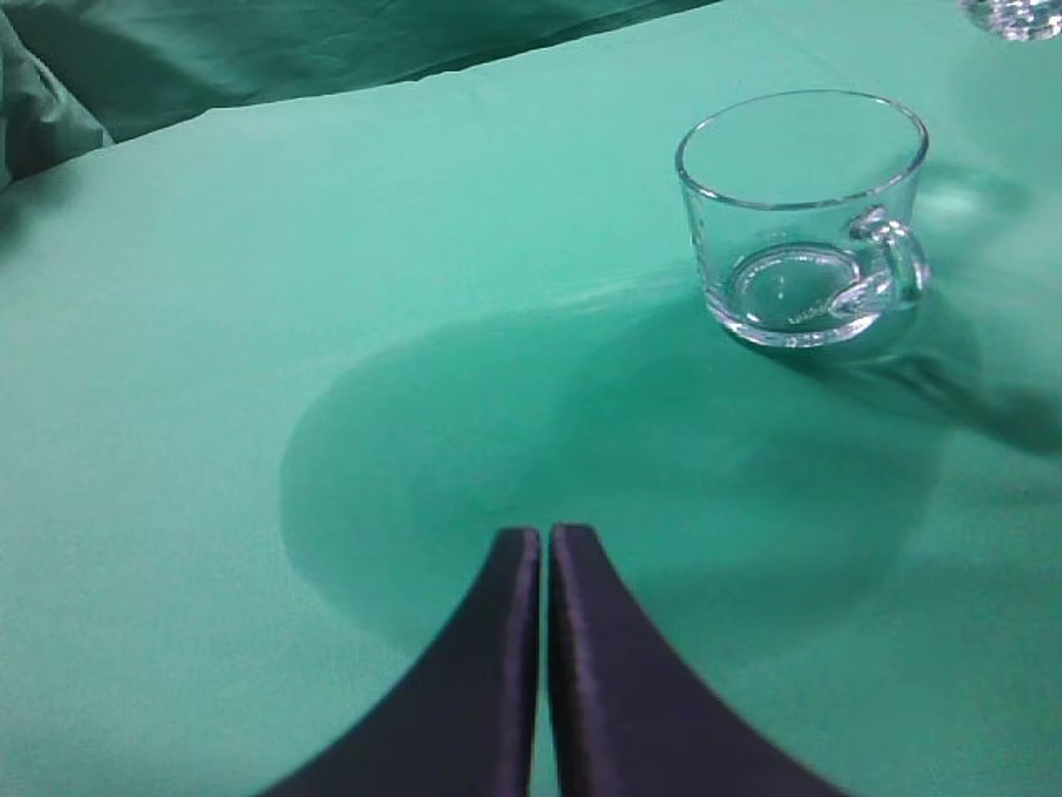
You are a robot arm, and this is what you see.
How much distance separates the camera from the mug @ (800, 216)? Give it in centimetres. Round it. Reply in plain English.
Measured from the camera, the mug @ (800, 216) is 29 cm away.

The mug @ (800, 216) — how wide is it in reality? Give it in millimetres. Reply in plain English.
To fit around the mug @ (800, 216), the fingers should spread 81 mm.

